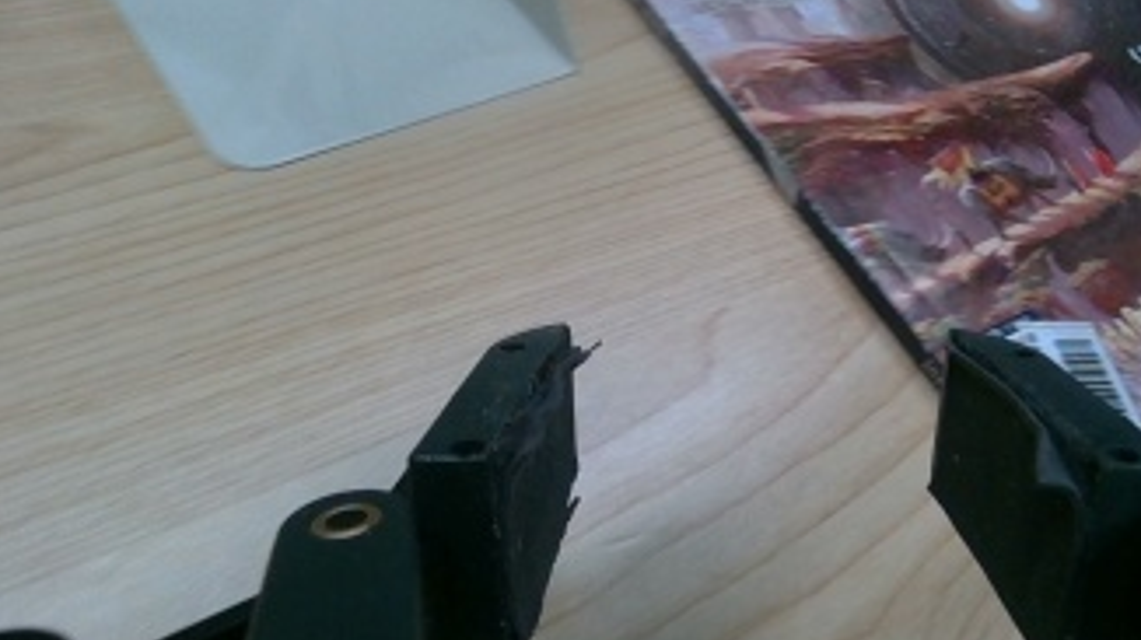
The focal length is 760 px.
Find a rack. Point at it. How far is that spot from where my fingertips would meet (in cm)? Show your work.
Where the fingertips would meet: at (750, 357), depth ≈ 11.2 cm
Rack: at (316, 29), depth ≈ 18.3 cm
Forward = object depth - fingertip depth = 18.3 - 11.2 = 7.1 cm
Right of the fingertips ≈ -9.8 cm
Down from the fingertips ≈ -7.8 cm
Straight-line distance = √(forward² + right² + down²) = √(7.1² + (-9.8)² + (-7.8)²) = 14.4 cm
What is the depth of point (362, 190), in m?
0.16
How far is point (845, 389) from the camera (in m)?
0.15
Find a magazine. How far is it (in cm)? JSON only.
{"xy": [1062, 148], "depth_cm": 20.7}
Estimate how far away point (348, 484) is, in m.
0.12
